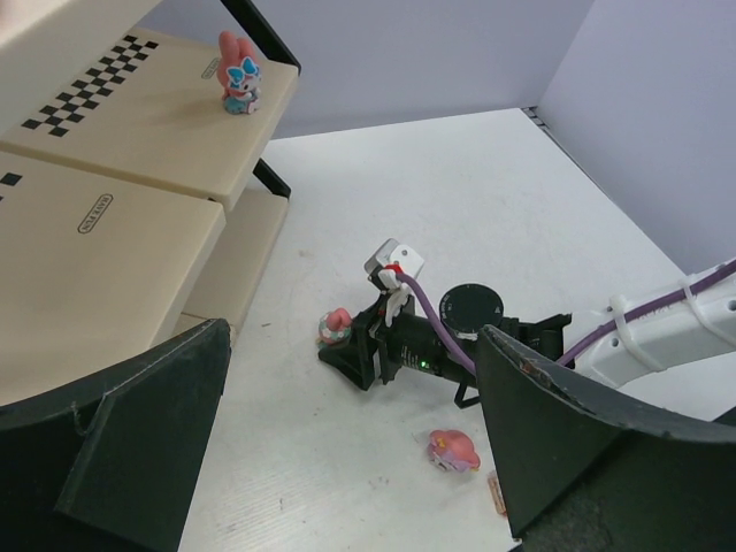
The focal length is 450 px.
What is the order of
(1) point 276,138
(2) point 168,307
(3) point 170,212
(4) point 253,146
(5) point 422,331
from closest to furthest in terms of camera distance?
(2) point 168,307 < (3) point 170,212 < (4) point 253,146 < (5) point 422,331 < (1) point 276,138

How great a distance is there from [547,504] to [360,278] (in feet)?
1.838

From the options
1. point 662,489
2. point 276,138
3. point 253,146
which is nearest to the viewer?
point 662,489

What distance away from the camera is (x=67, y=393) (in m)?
0.085

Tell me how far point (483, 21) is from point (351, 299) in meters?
0.582

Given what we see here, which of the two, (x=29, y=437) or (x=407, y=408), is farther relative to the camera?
(x=407, y=408)

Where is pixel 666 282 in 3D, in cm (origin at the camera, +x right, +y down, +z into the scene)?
(51.3, 0.2, 76.3)

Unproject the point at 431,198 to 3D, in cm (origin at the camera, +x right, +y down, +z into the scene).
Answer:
(11.4, -14.2, 77.8)

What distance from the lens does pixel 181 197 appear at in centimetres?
37.2

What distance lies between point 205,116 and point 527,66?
2.509ft

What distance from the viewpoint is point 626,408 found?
0.262 ft

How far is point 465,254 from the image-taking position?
0.713 m

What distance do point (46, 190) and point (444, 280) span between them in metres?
0.494

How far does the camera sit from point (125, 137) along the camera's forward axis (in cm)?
40.5

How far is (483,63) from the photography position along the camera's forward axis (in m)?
0.893

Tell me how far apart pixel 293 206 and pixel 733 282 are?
55.1 centimetres

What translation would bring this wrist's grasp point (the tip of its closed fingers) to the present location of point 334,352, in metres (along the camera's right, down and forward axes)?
(-0.032, 0.066, 0.380)

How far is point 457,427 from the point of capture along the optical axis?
54.0cm

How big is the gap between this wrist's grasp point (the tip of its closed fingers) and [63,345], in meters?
0.232

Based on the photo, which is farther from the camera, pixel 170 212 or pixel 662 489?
pixel 170 212

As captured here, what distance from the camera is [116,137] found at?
0.403m

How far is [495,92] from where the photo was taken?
0.970 metres

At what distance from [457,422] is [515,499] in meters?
0.458

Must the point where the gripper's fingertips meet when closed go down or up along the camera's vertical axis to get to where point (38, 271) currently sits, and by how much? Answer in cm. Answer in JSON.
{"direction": "up", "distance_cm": 2.4}

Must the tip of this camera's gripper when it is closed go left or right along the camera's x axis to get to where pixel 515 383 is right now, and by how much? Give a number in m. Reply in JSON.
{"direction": "right", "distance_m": 0.041}

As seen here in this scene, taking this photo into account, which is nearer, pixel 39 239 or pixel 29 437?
pixel 29 437

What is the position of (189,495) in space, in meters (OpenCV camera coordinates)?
(-0.047, 0.057, 0.119)
